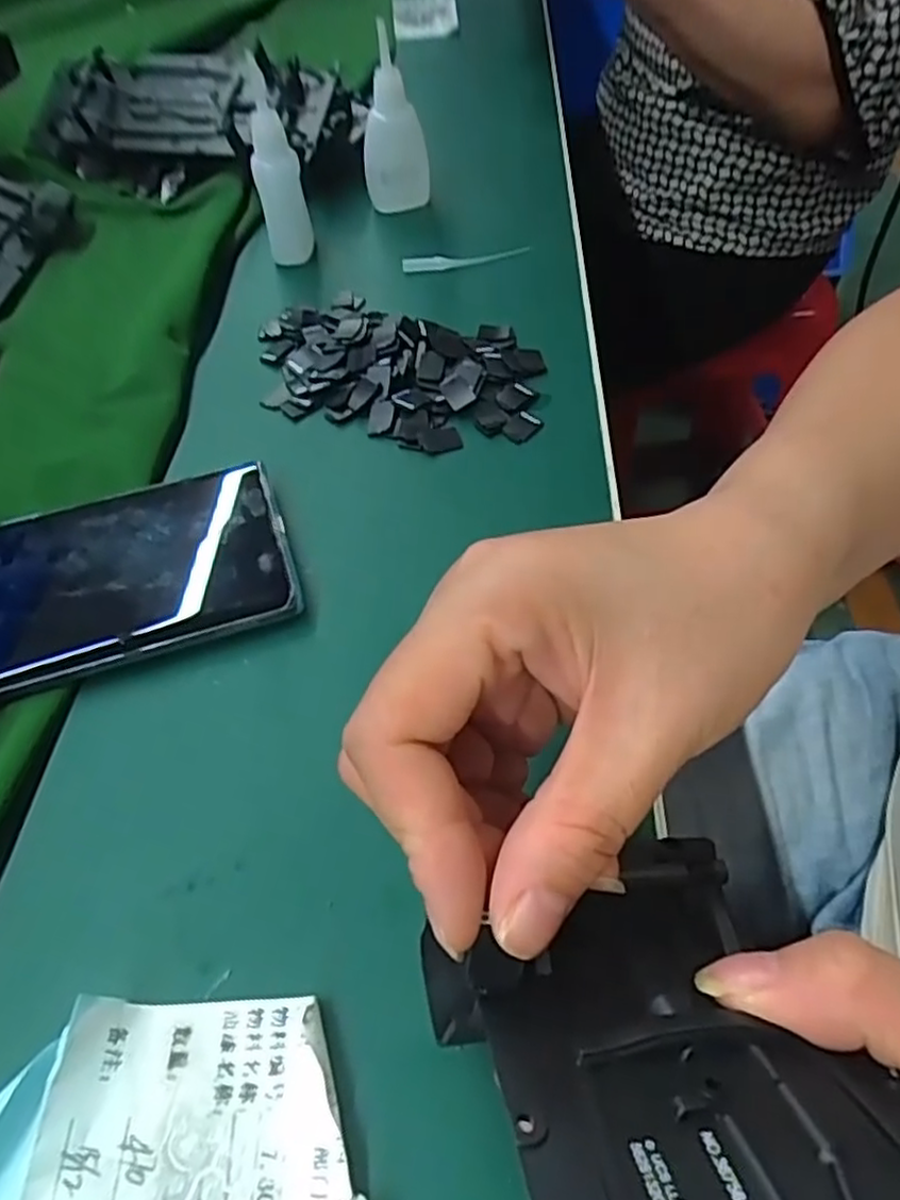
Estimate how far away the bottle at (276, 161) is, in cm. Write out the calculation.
Endpoints: (252, 54), (295, 265)
Physical span ≈ 10.6 cm
Span in pixels = √((295 - 252)² + (265 - 54)²) = 215 px
Focal length ≈ 740 px
Distance from the camera = focal length · physical span / span in pixels = 740 · 10.6 / 215 = 36.5 cm
